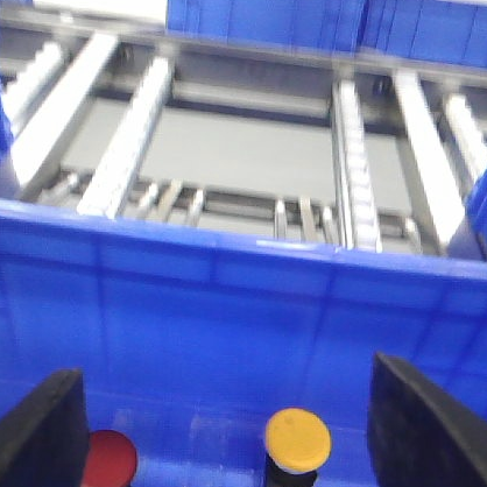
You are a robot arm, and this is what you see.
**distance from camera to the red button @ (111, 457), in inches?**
12.1 inches

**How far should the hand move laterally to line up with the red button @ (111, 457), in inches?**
left by 2.3 inches

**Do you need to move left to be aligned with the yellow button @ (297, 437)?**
no

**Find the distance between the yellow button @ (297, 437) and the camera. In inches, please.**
12.7 inches

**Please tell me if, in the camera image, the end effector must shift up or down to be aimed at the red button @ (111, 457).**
down

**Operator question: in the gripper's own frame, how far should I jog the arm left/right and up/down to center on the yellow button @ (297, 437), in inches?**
right by 1.7 inches, then down by 5.5 inches

